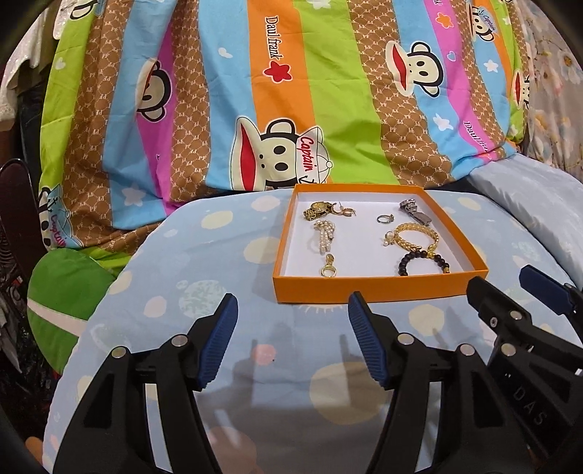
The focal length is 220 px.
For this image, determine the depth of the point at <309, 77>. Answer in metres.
0.429 m from the camera.

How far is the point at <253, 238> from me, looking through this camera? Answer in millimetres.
I'd estimate 281 mm.

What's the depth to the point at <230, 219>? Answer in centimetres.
I'd estimate 32.9 cm.

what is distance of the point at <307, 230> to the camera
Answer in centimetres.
The depth is 28.5 cm.

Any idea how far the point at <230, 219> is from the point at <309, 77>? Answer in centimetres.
Somewhere around 38.8 cm.

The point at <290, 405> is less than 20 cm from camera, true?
Yes

